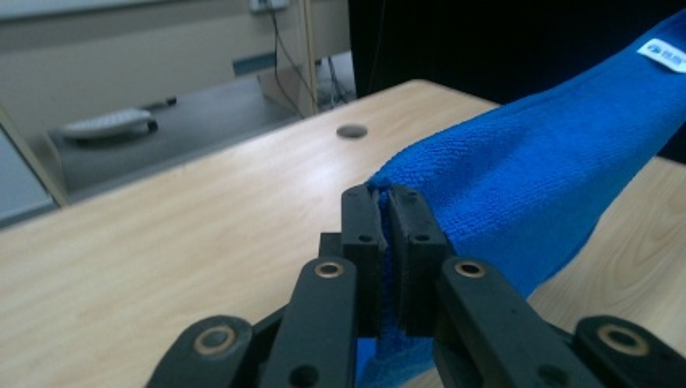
Input: Estimate the distance between the camera and point 466,199. Round it. Tell me briefly.
Output: Roughly 14 centimetres from the viewpoint.
Input: Which one is deeper in the image, point 75,283 or the blue cloth at 525,170? Answer in a sentence.
Output: Point 75,283 sits farther back.
Input: How far back from the lens is point 269,193? Round it. Answer in a sentence.
Output: It's 43 centimetres away.
Input: Length of the straight line joining point 440,261 and point 222,113? Round it. Answer in a sentence.
Output: It comes to 206 centimetres.
Input: Estimate how far from the lens point 222,113 is. Round it. Answer in a sentence.
Output: Its depth is about 196 centimetres.
Input: Determine whether point 67,170 or point 440,261 is closer to the camera. Tell me briefly.
Output: Point 440,261, it seems.
Input: What's the spatial distance between point 75,283 and the blue cloth at 525,170? Round it. Tell me briefly.
Output: ~39 centimetres
Input: How far apart are point 466,199 and point 57,199 in real space, point to point? Round it. Tell me briefly.
Output: Just about 158 centimetres.
